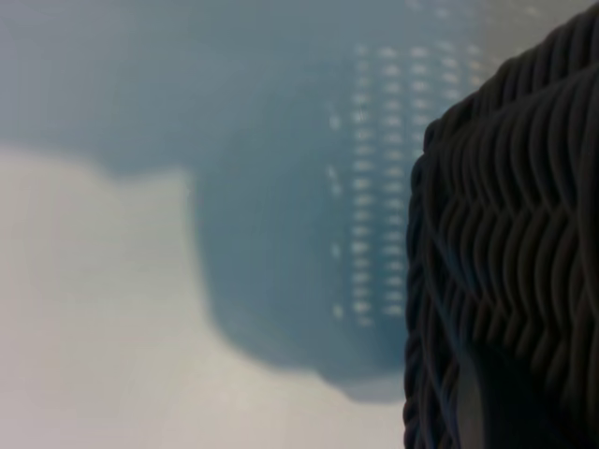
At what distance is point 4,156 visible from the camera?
6.61 inches

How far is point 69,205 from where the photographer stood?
0.172 metres

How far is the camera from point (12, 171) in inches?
6.65

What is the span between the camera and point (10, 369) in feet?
0.592

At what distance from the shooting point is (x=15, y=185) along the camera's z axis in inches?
6.68

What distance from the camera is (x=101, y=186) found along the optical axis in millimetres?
172

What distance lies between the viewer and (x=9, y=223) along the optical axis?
0.172m
